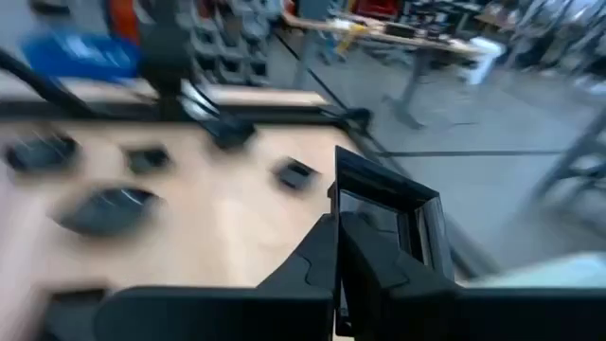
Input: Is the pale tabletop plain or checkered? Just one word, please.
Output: Plain
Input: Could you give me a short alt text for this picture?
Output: A black gripper in front of a blurry wooden table with dark objects in a cluttered workshop.
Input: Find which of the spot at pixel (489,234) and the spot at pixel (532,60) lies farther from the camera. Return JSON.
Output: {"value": "spot at pixel (532,60)"}
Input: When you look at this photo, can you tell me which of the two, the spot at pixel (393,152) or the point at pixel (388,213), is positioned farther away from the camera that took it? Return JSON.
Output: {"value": "spot at pixel (393,152)"}
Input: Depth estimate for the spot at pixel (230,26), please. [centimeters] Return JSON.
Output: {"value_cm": 199}
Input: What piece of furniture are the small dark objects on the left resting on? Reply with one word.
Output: Table
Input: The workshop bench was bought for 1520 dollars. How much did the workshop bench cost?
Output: 1520 dollars
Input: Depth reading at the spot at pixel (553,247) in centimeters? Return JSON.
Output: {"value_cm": 191}
